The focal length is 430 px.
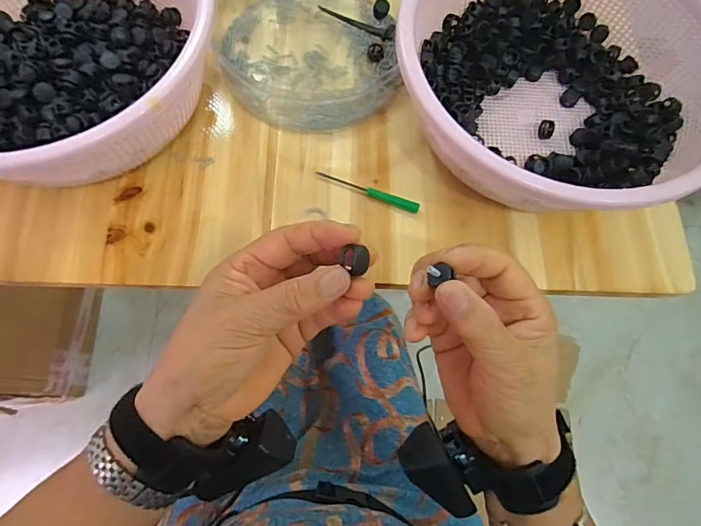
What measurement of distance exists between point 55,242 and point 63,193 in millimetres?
47

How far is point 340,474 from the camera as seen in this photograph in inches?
19.66

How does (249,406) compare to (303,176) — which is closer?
(249,406)

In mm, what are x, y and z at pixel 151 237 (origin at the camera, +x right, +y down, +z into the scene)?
(-175, -23, 384)

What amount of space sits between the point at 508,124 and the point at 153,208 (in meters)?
0.348

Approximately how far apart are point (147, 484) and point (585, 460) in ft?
3.900

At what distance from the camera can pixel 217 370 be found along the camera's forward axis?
22.2 cm

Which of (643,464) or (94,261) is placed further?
(643,464)

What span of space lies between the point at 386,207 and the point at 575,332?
3.270 feet

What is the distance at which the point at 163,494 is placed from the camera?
25.0 cm

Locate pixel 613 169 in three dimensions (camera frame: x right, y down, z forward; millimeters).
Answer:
(228, -81, 372)

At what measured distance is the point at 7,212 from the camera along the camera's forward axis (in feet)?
1.267

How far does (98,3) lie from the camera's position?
0.421m

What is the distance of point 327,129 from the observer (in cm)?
42.0

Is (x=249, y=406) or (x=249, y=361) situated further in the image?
(x=249, y=406)

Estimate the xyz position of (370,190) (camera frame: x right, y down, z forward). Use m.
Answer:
(0.018, -0.066, 0.391)

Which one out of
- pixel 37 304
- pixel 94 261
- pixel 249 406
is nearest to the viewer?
pixel 249 406

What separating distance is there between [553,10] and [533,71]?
62 mm

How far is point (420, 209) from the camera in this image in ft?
1.304

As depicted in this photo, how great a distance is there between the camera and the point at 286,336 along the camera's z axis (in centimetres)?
26.6

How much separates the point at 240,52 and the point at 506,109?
278 mm

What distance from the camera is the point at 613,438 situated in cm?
111.7

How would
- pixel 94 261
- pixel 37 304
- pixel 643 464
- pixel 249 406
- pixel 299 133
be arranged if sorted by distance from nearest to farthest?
pixel 249 406 → pixel 94 261 → pixel 299 133 → pixel 37 304 → pixel 643 464
